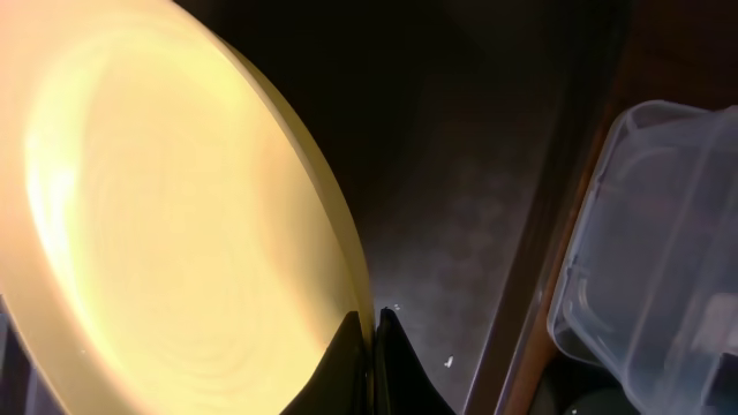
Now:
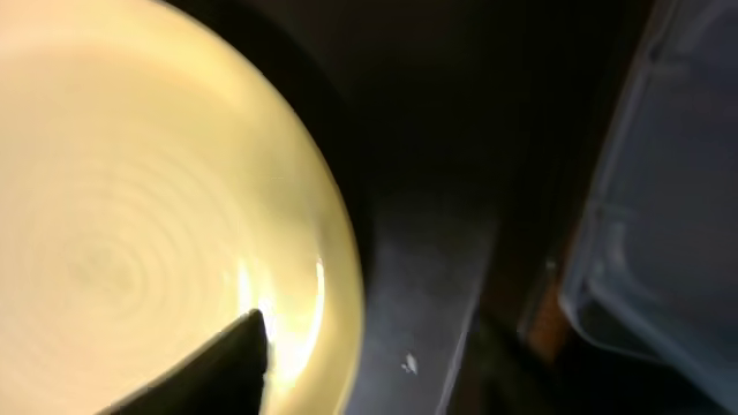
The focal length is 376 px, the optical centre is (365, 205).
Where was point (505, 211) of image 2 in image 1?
[511, 268]
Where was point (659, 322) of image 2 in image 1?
[611, 344]
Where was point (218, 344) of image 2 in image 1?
on the gripper
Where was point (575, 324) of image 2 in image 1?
[557, 343]
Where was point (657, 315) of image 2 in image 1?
[610, 339]
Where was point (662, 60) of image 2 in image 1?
[605, 183]
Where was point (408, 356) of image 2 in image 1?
[450, 358]
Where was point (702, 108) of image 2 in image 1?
[632, 212]
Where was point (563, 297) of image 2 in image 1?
[549, 325]
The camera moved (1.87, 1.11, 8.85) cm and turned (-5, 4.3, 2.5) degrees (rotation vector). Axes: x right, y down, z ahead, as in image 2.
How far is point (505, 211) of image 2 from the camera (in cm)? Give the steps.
Same point in image 1: (511, 268)
Lens distortion: small
Without the rotation = (511, 268) rotated by (5, -4.3, -2.5) degrees = (480, 228)
Disparity in x = 480 - 505 = -25 px
Pixels from centre = 480 - 365 = 115 px
Depth = (focal length * move right - pixels from centre * move ahead) / disparity = (376 * 1.87 - 115 * 8.85) / (-25) = (703.12 - 1017.75) / (-25) = -314.63 / (-25) = 12.6 cm
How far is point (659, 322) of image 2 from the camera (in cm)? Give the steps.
Same point in image 1: (611, 344)
Lens distortion: small
Without the rotation = (611, 344) rotated by (5, -4.3, -2.5) degrees = (572, 293)
Disparity in x = 572 - 659 = -87 px
Pixels from centre = 572 - 365 = 207 px
Depth = (focal length * move right - pixels from centre * move ahead) / disparity = (376 * 1.87 - 207 * 8.85) / (-87) = (703.12 - 1831.95) / (-87) = -1128.83 / (-87) = 13.0 cm
